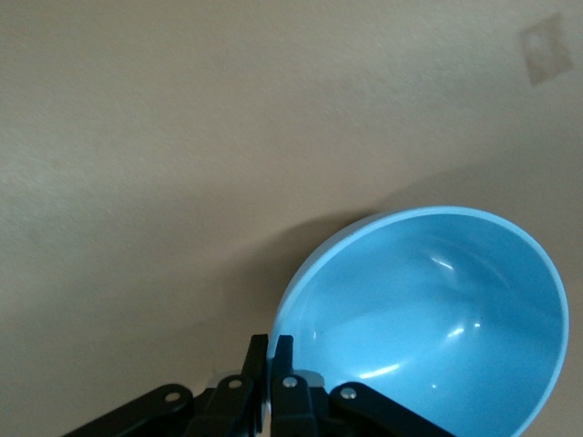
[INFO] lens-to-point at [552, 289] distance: 14.7 centimeters
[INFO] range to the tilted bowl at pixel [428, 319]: 18.6 centimeters
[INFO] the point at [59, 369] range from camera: 19.2 centimeters
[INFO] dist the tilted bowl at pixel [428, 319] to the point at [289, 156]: 11.2 centimeters
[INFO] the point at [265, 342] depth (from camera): 15.5 centimeters
